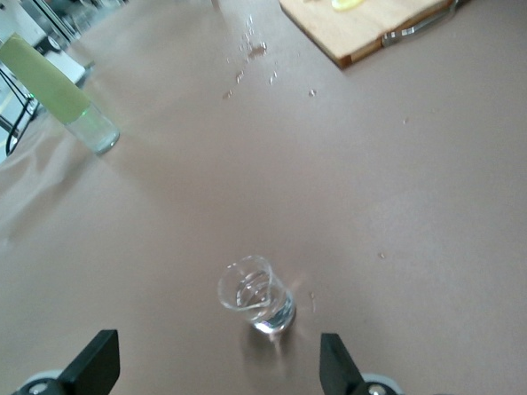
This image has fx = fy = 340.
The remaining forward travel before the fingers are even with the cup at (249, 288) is 15.9 cm.
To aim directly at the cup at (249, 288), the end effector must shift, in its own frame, down.
